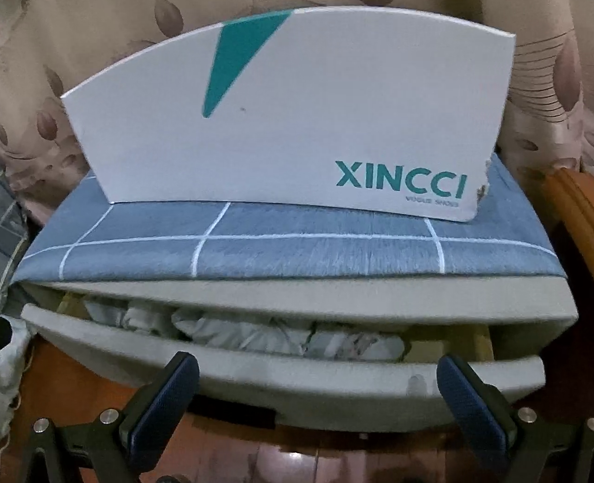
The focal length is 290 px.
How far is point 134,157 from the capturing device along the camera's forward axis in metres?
0.17

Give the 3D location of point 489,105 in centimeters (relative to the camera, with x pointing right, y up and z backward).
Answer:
(8.5, 6.5, -9.8)

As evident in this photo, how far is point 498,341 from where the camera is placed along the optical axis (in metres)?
0.16

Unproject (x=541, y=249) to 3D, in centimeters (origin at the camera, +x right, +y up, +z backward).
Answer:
(14.5, 0.0, -12.4)

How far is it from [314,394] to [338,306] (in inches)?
1.85

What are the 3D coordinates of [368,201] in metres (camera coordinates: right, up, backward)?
(0.040, 0.023, -0.156)

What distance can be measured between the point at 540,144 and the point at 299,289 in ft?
1.23

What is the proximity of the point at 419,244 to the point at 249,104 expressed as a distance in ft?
0.36

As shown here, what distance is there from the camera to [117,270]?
0.15 m

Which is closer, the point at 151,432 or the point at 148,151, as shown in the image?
the point at 151,432

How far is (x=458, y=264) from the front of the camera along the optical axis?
0.409ft

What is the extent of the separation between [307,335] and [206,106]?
0.16 meters

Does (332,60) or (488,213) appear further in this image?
(488,213)

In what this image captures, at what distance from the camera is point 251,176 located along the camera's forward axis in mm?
163

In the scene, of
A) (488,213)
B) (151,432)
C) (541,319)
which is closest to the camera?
(151,432)

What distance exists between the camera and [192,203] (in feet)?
0.61

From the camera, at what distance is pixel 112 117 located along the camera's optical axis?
147 millimetres

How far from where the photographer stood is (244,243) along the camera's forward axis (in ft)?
0.49

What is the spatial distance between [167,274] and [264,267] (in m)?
0.06

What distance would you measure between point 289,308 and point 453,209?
10.4 cm

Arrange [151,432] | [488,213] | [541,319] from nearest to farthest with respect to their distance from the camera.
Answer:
[151,432] < [541,319] < [488,213]

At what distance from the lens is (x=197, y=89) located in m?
0.13
